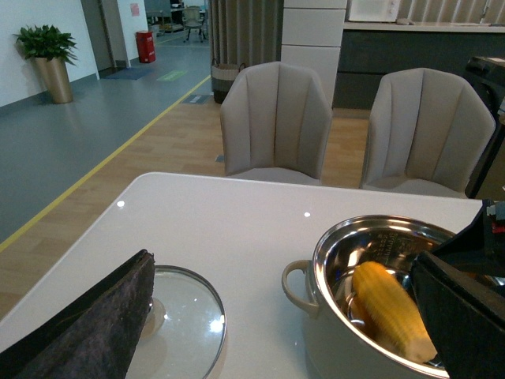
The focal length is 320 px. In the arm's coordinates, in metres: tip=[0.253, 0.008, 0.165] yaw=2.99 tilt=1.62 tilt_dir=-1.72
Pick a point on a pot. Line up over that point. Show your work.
Pot: pixel (341, 351)
Going straight down, the gripper lands: below the image
Error right in the image ≈ 0.091 m
Error up in the image ≈ 0.138 m
Image right, in the arm's axes = (cos(yaw), sin(yaw)) = (cos(2.99), sin(2.99)) = (-0.989, 0.151)
Image up, in the arm's axes = (-sin(yaw), cos(yaw)) = (-0.151, -0.989)
Move = error right × image right + error up × image up = 0.091 × (-0.989, 0.151) + 0.138 × (-0.151, -0.989) = (-0.111, -0.123) m
New position = tip + move = (0.253, 0.008) + (-0.111, -0.123) = (0.142, -0.115) m
Distance to move = √((-0.111)² + (-0.123)²) = 0.166 m
Lined up before moving (within 0.02 m)? 0.166 ≥ 0.02, so no
